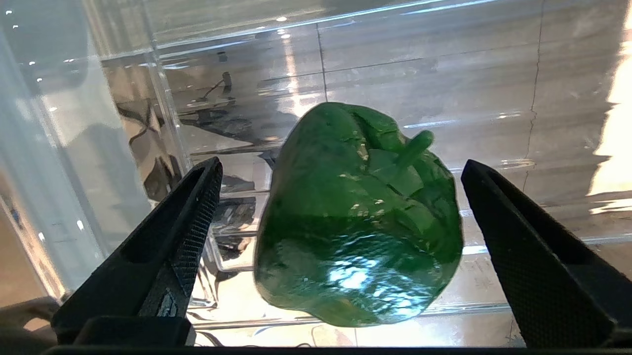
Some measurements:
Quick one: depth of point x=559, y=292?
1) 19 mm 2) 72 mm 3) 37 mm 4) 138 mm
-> 2
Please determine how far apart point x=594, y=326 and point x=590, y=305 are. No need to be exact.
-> 4 mm.
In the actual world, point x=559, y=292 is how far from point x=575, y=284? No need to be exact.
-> 5 mm.
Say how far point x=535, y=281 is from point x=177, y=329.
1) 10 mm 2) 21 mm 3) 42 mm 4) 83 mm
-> 4
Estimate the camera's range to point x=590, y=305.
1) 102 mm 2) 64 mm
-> 2
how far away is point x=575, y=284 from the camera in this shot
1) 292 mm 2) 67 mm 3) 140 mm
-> 2
